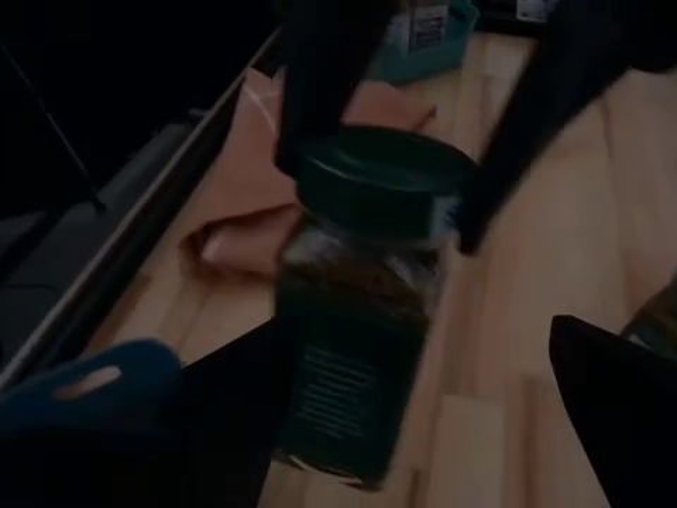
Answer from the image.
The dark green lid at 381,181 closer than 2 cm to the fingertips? no
